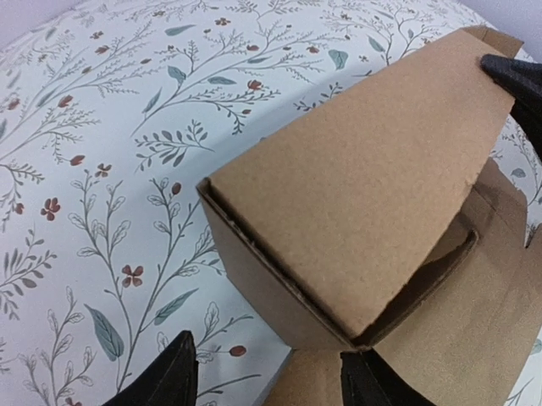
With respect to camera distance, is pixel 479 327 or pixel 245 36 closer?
pixel 479 327

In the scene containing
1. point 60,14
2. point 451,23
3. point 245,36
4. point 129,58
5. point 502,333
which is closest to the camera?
point 502,333

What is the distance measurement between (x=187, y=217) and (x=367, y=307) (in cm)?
12.8

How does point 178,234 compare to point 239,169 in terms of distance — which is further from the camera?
point 178,234

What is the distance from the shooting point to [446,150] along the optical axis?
0.071 metres

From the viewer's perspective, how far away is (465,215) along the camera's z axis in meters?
0.173

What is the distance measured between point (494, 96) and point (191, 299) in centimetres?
17.1

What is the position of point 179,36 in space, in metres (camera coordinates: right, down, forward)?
(-0.087, -0.157, 0.242)

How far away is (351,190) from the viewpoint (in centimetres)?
6.4

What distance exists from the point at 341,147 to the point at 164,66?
21.0cm

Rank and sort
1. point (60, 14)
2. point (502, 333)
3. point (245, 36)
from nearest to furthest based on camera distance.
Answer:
point (502, 333), point (245, 36), point (60, 14)

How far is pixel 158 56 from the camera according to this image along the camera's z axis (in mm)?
227

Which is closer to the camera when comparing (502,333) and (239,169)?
(239,169)

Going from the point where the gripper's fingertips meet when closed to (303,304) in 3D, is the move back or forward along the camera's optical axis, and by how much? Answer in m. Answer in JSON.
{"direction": "back", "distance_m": 0.037}

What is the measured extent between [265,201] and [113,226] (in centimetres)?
13.0

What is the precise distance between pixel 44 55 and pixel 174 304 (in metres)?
0.313

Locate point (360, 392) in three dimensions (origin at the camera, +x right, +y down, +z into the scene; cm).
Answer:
(2.9, 6.0, 7.3)

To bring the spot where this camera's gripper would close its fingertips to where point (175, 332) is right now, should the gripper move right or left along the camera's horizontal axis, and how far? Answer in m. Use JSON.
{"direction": "left", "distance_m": 0.048}

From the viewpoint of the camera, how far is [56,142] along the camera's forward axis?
17.8 cm

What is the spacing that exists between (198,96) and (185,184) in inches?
3.04

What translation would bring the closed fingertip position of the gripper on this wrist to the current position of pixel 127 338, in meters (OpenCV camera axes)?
(-0.074, 0.021, 0.034)

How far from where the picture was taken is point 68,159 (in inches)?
6.79

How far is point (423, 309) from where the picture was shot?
0.143 m

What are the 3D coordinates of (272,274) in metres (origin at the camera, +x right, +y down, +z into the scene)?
(0.001, 0.016, 0.061)

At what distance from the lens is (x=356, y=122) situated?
0.247 ft

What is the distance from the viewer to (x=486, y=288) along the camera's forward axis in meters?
0.150

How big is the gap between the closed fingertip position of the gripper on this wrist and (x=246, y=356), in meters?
0.046
